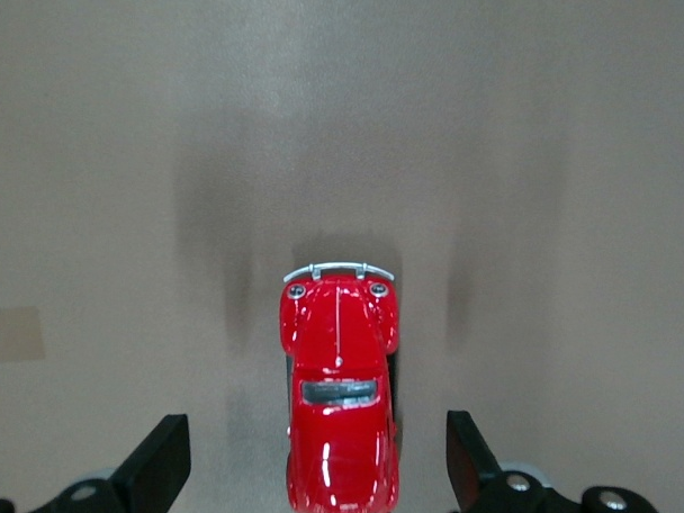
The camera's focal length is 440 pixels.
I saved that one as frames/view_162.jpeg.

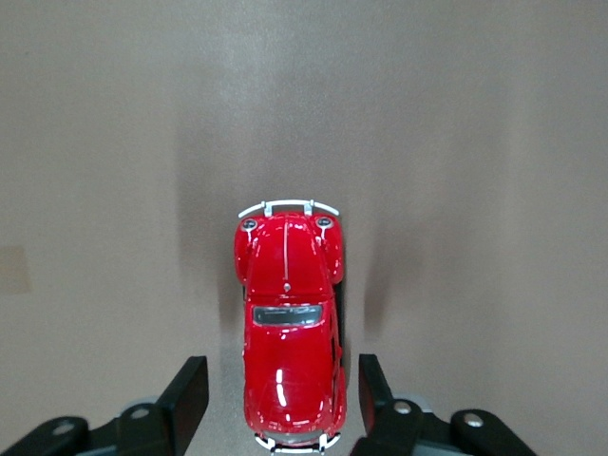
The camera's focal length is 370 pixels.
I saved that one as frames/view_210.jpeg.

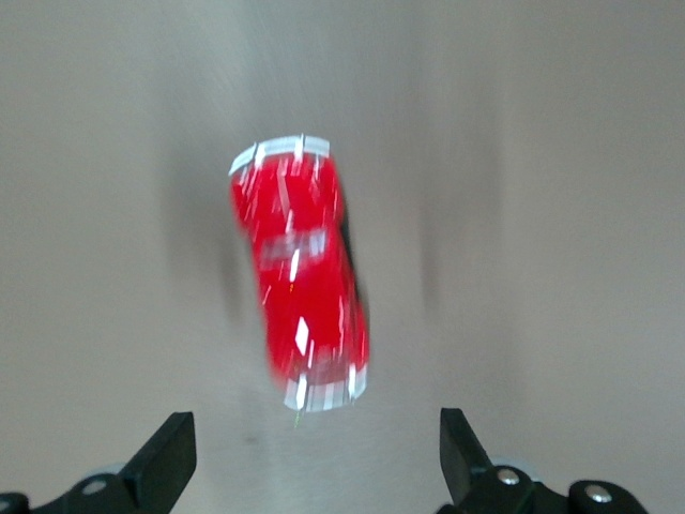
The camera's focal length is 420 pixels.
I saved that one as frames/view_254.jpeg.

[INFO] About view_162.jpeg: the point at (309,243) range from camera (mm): 180
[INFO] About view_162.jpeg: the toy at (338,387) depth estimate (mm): 153
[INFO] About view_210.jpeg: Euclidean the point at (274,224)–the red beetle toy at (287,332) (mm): 41
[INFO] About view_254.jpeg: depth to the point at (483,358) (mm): 211
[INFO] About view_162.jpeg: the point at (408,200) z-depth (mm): 177
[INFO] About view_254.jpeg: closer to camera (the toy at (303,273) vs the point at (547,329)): toy at (303,273)
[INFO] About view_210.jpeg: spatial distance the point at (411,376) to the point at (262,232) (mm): 103
